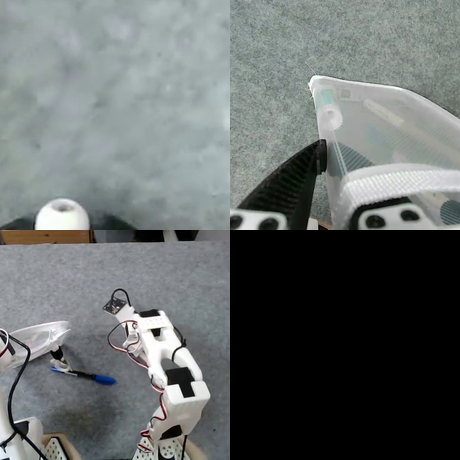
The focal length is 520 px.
(1) Please tell me the depth of the spot at column 40, row 147 as seen from the camera.
a: 0.107 meters b: 0.166 meters c: 0.069 meters d: 0.258 meters
Solution: a: 0.107 meters
(2) Depth of the spot at column 151, row 23 from the viewer?
a: 0.189 meters b: 0.100 meters
Solution: b: 0.100 meters
(3) Estimate depth: the spot at column 214, row 144.
a: 0.109 meters b: 0.233 meters
Solution: a: 0.109 meters
(4) What's the distance from my viewpoint to the spot at column 8, row 25?
a: 0.098 meters b: 0.022 meters c: 0.060 meters d: 0.036 meters
Solution: a: 0.098 meters
(5) How much distance separates the camera from the spot at column 206, row 7?
a: 0.100 meters b: 0.181 meters c: 0.055 meters d: 0.030 meters
Solution: a: 0.100 meters
